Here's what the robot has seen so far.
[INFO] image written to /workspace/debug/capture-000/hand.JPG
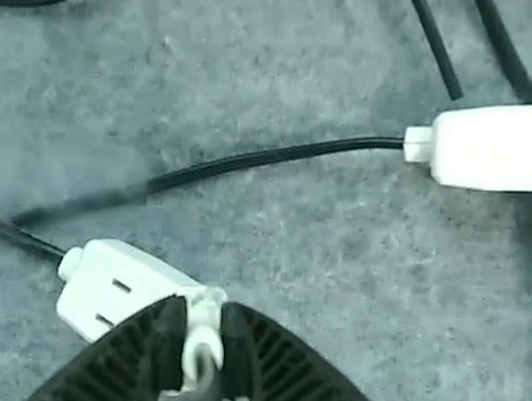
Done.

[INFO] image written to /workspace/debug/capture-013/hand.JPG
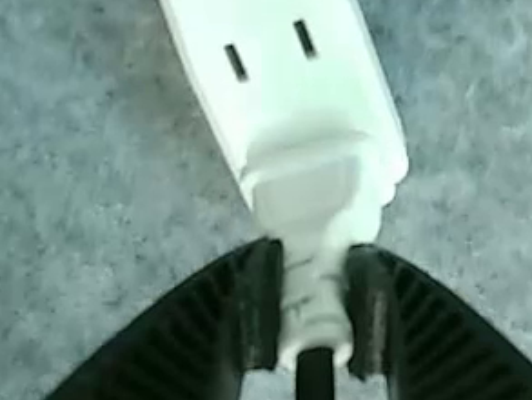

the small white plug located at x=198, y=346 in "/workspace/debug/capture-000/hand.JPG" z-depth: 119mm
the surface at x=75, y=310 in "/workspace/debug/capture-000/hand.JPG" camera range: 177mm
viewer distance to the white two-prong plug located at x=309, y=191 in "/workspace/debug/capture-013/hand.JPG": 131mm
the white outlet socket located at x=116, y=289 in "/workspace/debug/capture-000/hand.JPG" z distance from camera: 174mm
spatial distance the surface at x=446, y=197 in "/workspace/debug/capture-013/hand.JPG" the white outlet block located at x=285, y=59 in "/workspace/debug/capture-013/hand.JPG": 45mm
